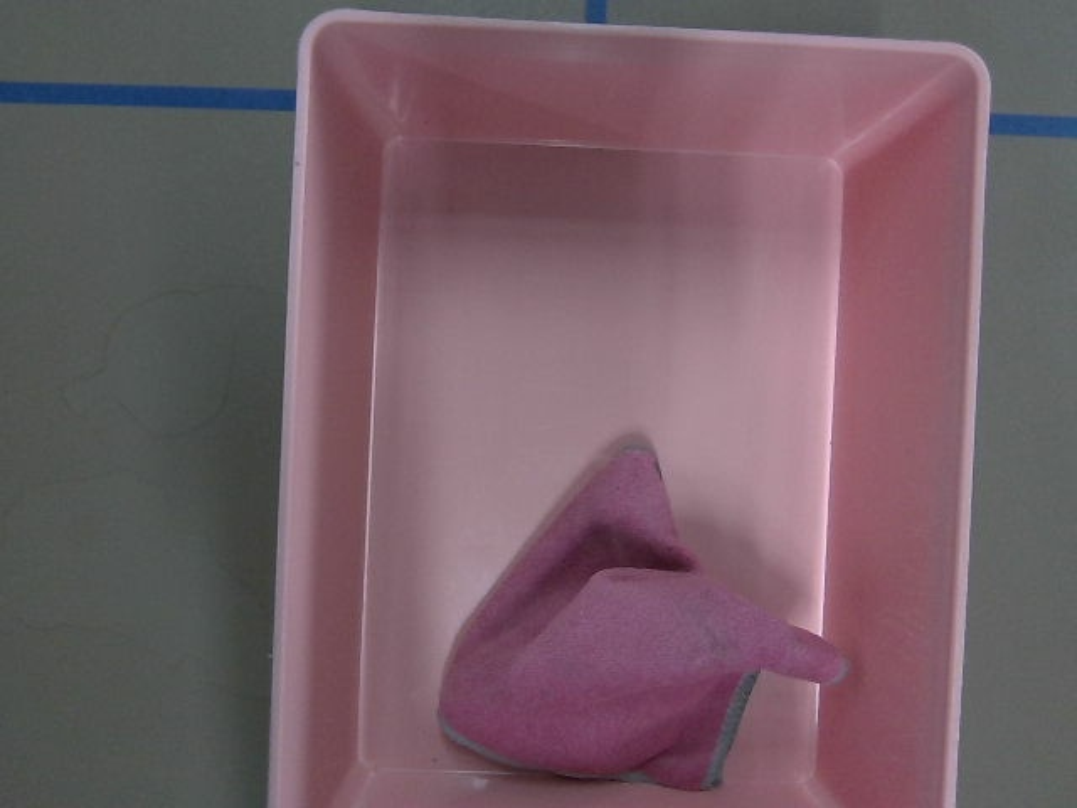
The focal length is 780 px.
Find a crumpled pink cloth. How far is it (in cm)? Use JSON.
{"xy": [623, 674], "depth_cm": 32.2}
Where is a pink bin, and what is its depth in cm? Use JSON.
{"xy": [327, 423], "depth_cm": 30.9}
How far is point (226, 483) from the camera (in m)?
0.375
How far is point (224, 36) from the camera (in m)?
0.372
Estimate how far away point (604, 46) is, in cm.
28.4
